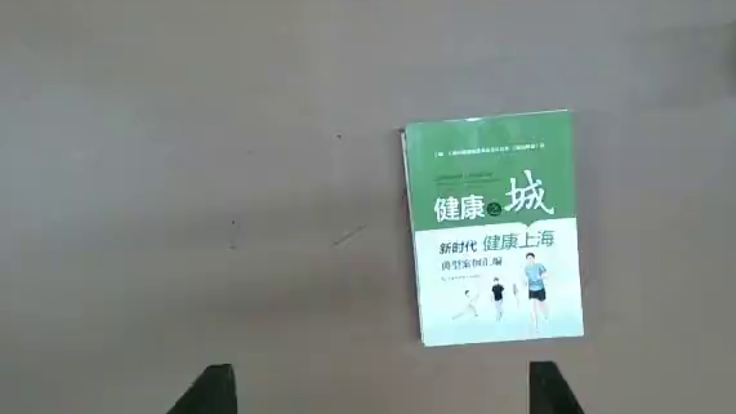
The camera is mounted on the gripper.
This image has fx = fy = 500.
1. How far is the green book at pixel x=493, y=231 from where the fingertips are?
Measured from the fingertips, the green book at pixel x=493, y=231 is 383 mm away.
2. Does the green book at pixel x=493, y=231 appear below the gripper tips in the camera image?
No.
